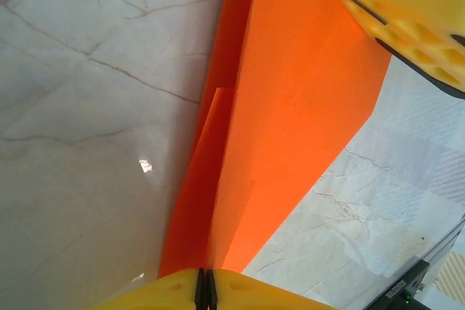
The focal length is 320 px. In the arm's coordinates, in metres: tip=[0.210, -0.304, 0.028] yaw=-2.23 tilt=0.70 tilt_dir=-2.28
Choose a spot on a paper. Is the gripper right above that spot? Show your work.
Paper: pixel (296, 116)
Going straight down, the gripper lands at: (184, 264)
Error right in the image: about 0.048 m
Error up in the image: about 0.040 m
Image right, in the arm's axes = (cos(yaw), sin(yaw)) = (cos(-2.23), sin(-2.23)) = (-0.612, -0.790)
Image up, in the arm's axes = (-sin(yaw), cos(yaw)) = (0.790, -0.612)
Move = error right * image right + error up * image up = 0.048 * (-0.612, -0.790) + 0.040 * (0.790, -0.612) = (0.002, -0.062) m
New position = tip + move = (0.210, -0.304) + (0.002, -0.062) = (0.212, -0.366) m
Length of the move = sqrt(0.002^2 + (-0.062)^2) = 0.062 m
Lined up (within 0.02 m)? 0.062 >= 0.02, so no
